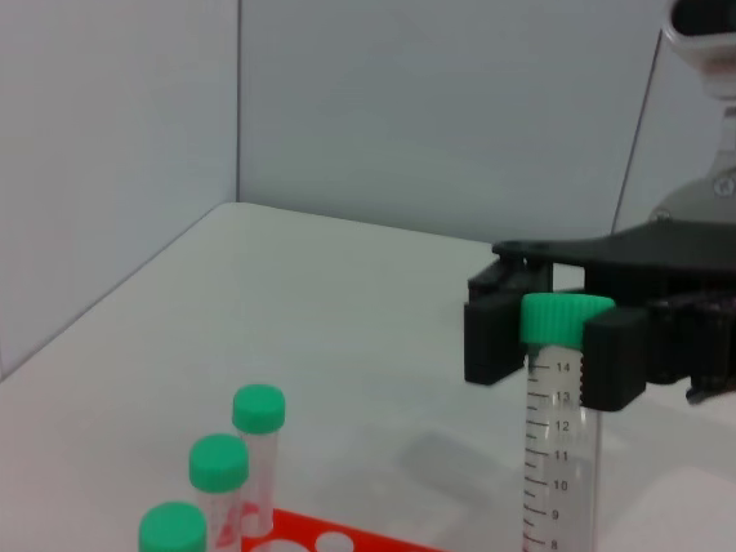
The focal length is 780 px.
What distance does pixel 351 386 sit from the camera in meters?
0.526

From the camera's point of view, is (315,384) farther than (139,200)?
No

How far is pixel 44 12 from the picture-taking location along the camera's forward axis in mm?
459

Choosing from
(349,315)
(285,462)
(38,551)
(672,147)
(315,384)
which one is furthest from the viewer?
(672,147)

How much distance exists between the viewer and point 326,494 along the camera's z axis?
0.430 meters

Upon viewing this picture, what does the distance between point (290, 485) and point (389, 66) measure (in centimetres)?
43.0

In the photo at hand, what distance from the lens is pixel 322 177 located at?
78.3 cm

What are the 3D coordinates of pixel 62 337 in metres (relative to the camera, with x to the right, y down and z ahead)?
(-0.209, 0.042, 0.536)

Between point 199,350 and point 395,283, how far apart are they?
19.7 centimetres

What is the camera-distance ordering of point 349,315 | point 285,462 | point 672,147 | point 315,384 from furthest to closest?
1. point 672,147
2. point 349,315
3. point 315,384
4. point 285,462

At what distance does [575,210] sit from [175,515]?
1.917 ft

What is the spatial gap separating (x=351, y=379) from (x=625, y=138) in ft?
1.182

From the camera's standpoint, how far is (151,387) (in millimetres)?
498

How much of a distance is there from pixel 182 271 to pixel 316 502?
0.927 feet

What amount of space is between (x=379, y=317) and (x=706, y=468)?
0.250 m

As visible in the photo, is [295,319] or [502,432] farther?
[295,319]

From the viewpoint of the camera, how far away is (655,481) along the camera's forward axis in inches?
18.68

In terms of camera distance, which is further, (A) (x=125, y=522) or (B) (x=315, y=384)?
(B) (x=315, y=384)

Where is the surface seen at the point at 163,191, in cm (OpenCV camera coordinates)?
(-17.0, -7.0, 65.1)

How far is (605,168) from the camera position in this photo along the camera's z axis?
28.72 inches

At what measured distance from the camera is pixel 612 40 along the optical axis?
2.237 ft

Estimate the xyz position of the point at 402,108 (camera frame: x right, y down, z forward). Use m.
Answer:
(0.033, -0.157, 0.739)

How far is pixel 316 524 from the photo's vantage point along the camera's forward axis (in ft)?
1.107
